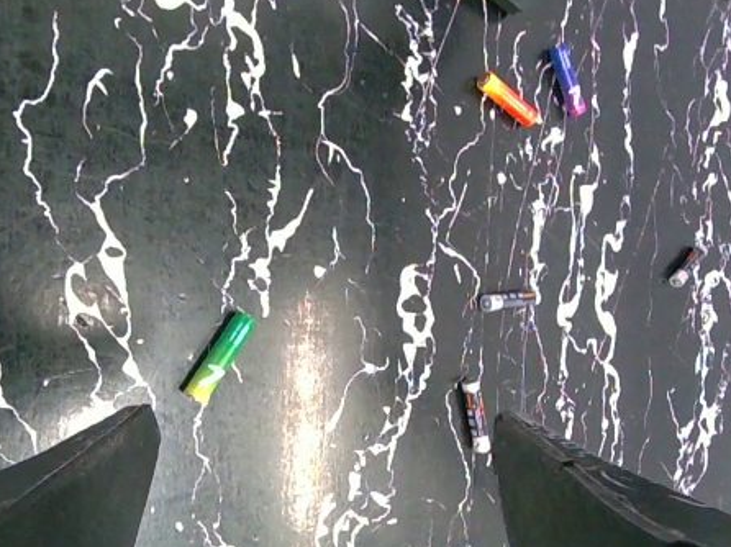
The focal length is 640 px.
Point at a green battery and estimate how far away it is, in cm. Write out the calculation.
Location: (200, 387)
Endpoints: (193, 397), (246, 315)
Size in pixels = √((246 - 193)² + (397 - 315)²) = 98 px
True size ≈ 4.2 cm
Depth = focal length · true size / size in pixels = 640 · 4.2 / 98 = 27.4 cm
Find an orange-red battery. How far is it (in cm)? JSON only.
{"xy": [495, 89], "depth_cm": 35.2}
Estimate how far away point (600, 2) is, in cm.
40.8
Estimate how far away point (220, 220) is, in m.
0.28
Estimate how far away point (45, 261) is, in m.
0.24
